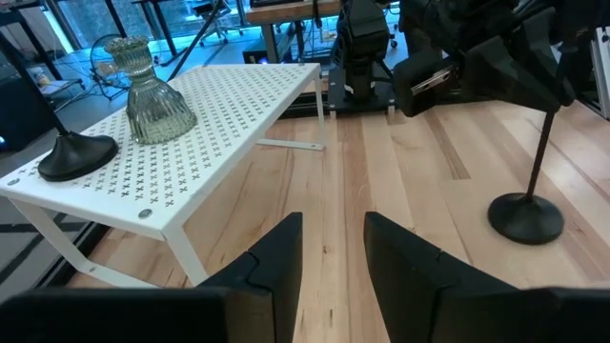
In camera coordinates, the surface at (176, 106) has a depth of 317 millimetres.
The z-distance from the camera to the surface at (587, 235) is 310 millimetres.
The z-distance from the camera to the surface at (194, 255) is 245 millimetres.
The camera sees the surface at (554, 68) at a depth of 237 millimetres.
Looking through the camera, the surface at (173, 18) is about 4048 millimetres away.
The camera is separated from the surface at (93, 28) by 3731 millimetres.
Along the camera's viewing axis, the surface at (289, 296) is 76 millimetres out.
